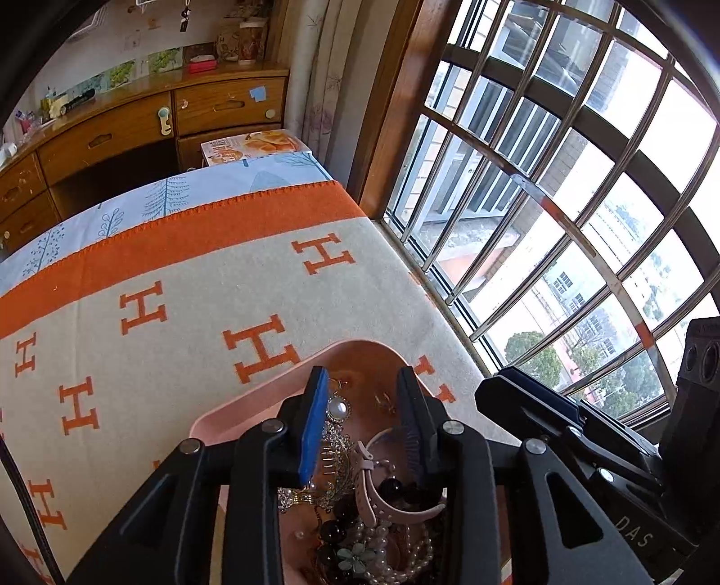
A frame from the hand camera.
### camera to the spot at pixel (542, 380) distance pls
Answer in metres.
0.499

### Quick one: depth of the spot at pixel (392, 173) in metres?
0.736

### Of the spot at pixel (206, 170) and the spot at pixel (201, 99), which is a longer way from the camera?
spot at pixel (201, 99)

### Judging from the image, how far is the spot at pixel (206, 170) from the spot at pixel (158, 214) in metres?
0.103

